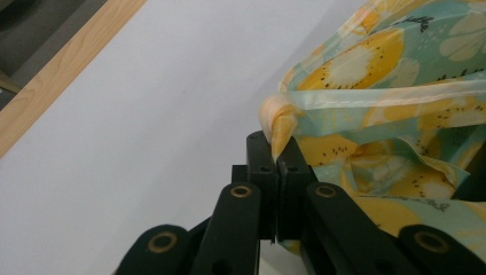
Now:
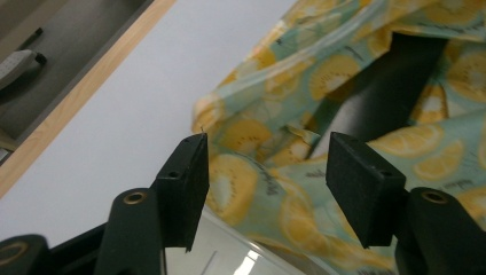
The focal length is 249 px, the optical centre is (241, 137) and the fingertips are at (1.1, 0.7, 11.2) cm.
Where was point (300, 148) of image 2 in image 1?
[441, 190]
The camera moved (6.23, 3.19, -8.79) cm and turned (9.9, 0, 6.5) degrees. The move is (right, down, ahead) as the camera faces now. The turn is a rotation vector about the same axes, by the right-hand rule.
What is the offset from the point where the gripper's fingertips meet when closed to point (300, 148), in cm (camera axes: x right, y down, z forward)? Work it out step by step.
In image 1: (441, 190)
Lens distortion: small
With the camera's turn undone = (441, 190) rotated by (-9.9, 0, -6.5) degrees = (458, 212)
Disparity in x = 458 − 300 = 158 px
Pixels from centre = 458 − 241 = 217 px
Depth = (focal length × move right − pixels from centre × move ahead) / disparity = (249 × 6.23 − 217 × (-8.79)) / 158 = (1551.27 − (-1907.43)) / 158 = 3458.7 / 158 = 21.9 cm
Right of the camera = (x − centre x) × depth / focal length = (300 − 241) × 21.9 / 249 = 5.2 cm
Down from the camera = (y − centre y) × depth / focal length = (148 − 137) × 21.9 / 249 = 1.0 cm
Offset = (right, down, depth) − fingertips = (5.2, 1.0, 21.9) − (1.1, 0.7, 11.2) = (4.1, 0.3, 10.7) cm
Between the fingers? no
